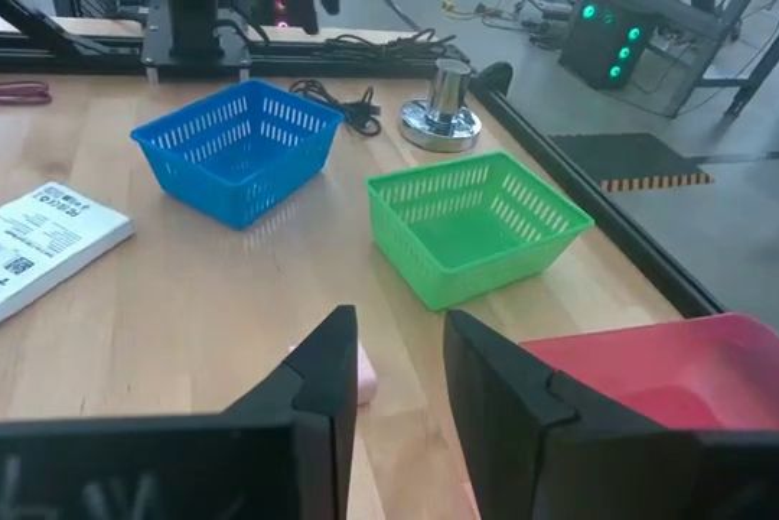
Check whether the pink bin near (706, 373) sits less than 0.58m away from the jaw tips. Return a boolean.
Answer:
true
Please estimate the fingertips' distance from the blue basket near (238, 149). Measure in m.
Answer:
0.409m
